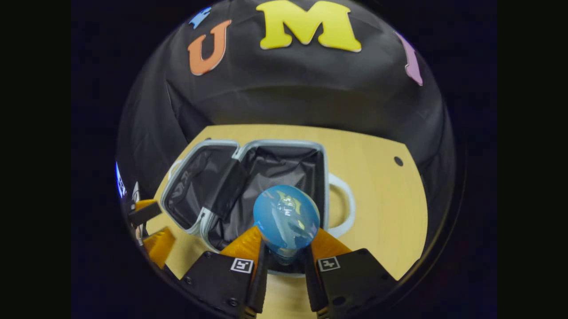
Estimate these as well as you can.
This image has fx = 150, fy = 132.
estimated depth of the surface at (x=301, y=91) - 19.5 inches.
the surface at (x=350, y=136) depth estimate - 20.4 inches.
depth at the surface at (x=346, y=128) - 22.7 inches.
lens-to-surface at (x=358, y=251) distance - 2.8 inches.
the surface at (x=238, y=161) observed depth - 13.8 inches.
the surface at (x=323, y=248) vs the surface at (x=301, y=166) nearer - The surface at (x=323, y=248).
